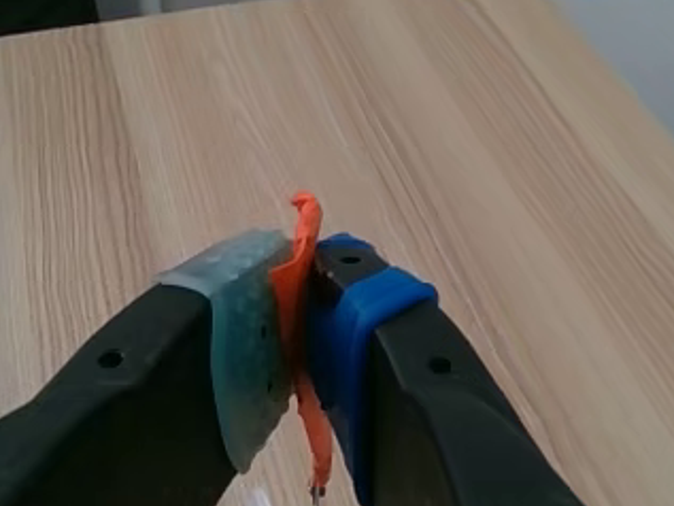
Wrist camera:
**I'd like the distance from the camera to the spot at pixel x=400, y=169. In mm, please. No need to be exact.**
587

**What's the z-distance of the spot at pixel x=217, y=18 from the camera in mm? No need to be exact.**
698

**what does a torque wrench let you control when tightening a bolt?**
How much torque is applied

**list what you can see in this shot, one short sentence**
Two dark gripper fingers, one with a blue wrap and one with a translucent greenish pad, a thin orange item between them, and a wood-grain surface.

**Am I right that the spot at pixel x=515, y=190 is closer to the camera than the spot at pixel x=573, y=385, or not? True or false?**
False

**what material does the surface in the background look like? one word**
Wood

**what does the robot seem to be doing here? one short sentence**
It seems to be pinching a thin orange item between its fingertips.

**Which sits in front relative to the camera, the spot at pixel x=660, y=292 or the orange-red strip @ x=298, y=296?**
orange-red strip @ x=298, y=296

